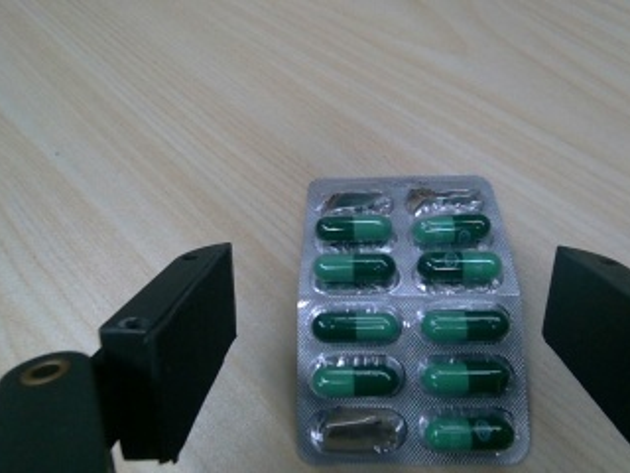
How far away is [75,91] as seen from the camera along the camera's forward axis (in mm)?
167

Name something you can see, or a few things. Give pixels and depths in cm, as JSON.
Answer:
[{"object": "blister pack", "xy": [410, 320], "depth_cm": 10.7}, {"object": "table", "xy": [79, 119], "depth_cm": 16.1}]

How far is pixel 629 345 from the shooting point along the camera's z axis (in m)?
0.07

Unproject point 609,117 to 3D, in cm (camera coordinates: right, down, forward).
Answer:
(10.0, -4.1, 13.7)

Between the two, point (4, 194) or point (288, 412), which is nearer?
point (288, 412)

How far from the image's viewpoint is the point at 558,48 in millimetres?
152

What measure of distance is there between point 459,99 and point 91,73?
0.455 ft

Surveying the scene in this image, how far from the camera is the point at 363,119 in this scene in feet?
0.48

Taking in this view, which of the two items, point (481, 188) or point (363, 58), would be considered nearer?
point (481, 188)

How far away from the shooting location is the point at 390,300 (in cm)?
10.9

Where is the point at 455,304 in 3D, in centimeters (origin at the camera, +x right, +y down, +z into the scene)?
(3.6, 1.7, 10.7)

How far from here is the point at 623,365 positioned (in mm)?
67

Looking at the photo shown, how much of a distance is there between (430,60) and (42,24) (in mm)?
159

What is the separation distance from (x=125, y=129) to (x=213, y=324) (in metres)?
0.10

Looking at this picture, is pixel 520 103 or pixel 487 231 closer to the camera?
pixel 487 231

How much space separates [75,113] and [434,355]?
150mm

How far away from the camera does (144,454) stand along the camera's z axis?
0.07m

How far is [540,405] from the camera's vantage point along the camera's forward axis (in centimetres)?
10.5
